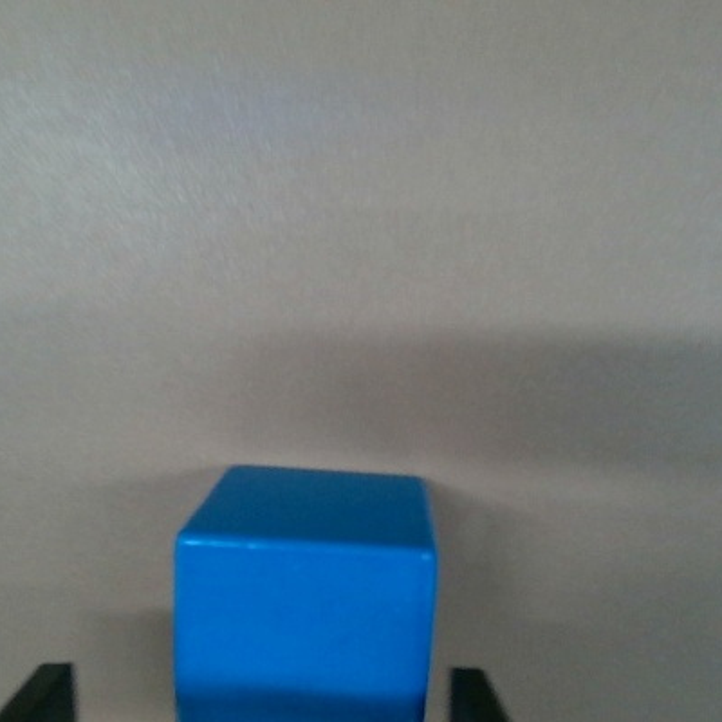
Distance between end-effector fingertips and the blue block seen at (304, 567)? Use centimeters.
5.1
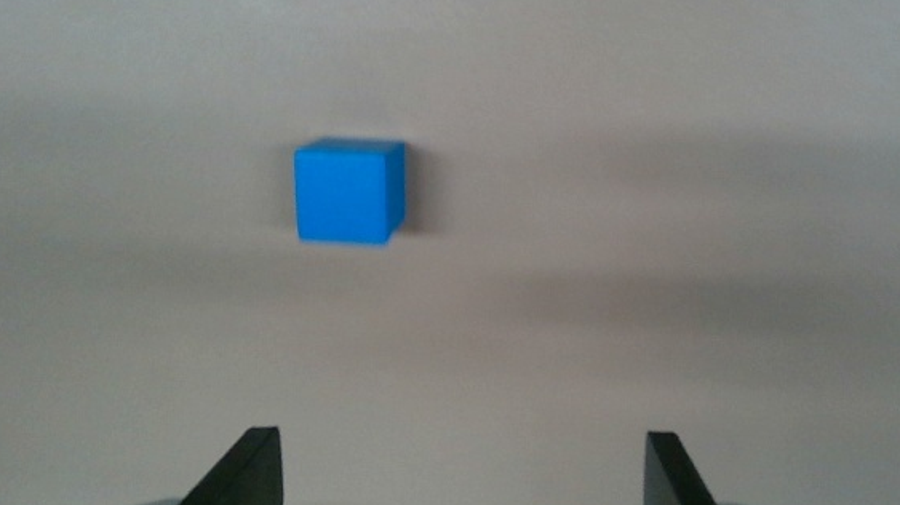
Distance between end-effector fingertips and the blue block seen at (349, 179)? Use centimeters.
19.3
